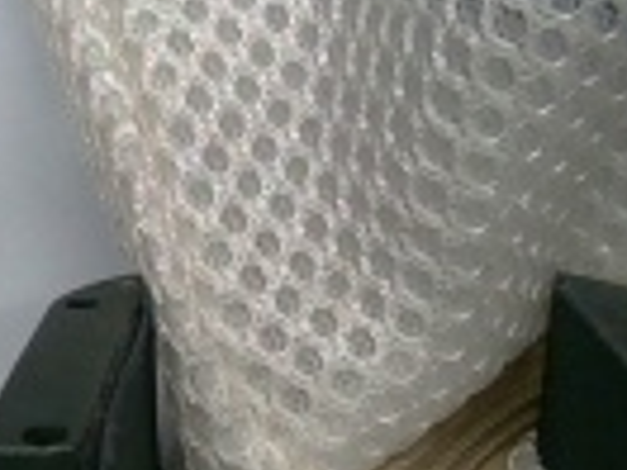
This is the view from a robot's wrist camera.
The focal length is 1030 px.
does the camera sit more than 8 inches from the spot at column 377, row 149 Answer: no
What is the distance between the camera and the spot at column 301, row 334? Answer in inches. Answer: Approximately 3.6 inches.
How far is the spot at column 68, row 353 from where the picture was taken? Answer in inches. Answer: 3.2 inches.
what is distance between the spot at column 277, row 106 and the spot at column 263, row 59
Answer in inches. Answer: Estimated: 0.2 inches.
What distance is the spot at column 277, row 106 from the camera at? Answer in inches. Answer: Close to 3.8 inches.
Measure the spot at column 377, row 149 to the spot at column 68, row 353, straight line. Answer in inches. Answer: 1.3 inches or so.
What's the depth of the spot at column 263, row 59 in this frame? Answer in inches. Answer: About 3.9 inches from the camera.
